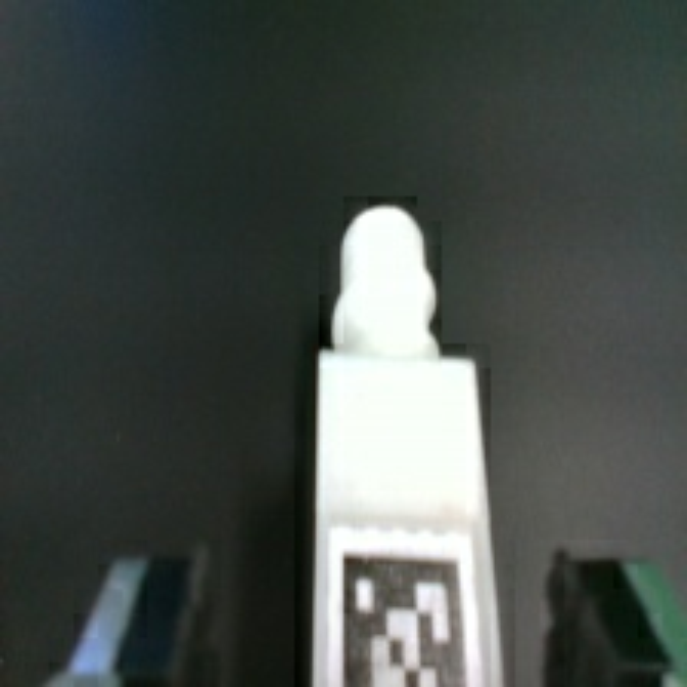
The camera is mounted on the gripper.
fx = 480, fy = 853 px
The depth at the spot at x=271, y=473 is 0.116m.
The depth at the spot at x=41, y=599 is 0.105m.
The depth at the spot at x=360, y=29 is 0.166m.
